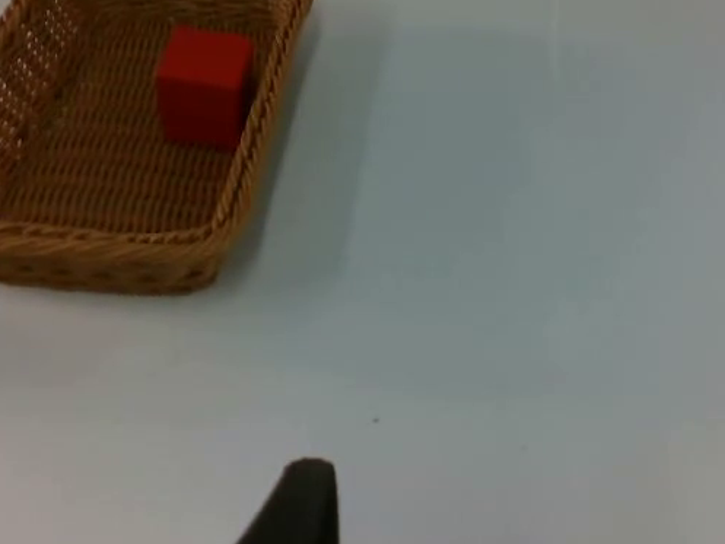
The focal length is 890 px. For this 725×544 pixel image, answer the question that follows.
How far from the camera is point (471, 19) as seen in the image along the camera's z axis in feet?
2.173

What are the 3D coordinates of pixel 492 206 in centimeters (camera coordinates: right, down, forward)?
(7.9, -4.0, 53.7)

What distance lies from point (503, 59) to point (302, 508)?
1.877ft

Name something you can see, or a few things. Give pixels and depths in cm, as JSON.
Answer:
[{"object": "basket", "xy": [88, 248], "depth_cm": 43.4}]

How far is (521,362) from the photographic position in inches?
18.21

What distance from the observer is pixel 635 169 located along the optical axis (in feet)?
1.822

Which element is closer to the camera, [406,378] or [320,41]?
[406,378]

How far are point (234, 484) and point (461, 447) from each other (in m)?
0.110

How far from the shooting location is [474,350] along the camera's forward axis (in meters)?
0.468

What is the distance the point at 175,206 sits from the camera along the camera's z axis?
20.70 inches

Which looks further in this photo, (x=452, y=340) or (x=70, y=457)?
(x=452, y=340)

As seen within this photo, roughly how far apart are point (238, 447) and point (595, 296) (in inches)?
8.28

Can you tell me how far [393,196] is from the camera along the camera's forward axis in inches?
21.40

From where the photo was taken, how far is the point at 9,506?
1.362ft

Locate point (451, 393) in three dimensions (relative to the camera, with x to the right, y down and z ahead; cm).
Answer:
(4.5, 6.2, 45.1)

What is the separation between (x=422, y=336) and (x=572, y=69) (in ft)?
0.843

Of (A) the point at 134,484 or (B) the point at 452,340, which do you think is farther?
(B) the point at 452,340

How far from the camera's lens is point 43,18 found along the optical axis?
1.943 ft
